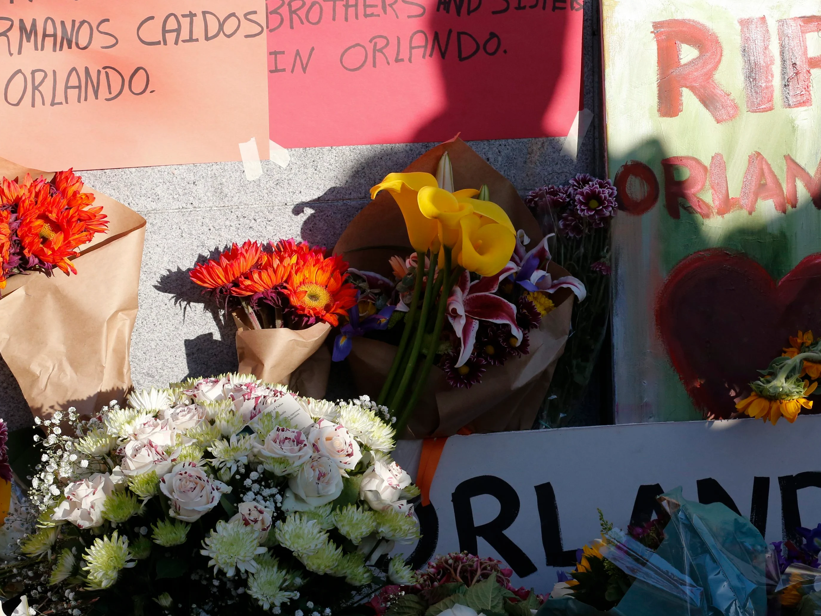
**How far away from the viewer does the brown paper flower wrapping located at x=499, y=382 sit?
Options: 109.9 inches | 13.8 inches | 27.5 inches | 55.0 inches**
55.0 inches

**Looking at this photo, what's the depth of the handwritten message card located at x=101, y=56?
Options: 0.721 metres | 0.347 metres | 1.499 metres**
1.499 metres

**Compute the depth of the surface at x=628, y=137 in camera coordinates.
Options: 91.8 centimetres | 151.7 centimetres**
151.7 centimetres

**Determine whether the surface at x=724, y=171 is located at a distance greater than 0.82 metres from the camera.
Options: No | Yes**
Yes

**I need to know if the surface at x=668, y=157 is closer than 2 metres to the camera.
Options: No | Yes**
Yes

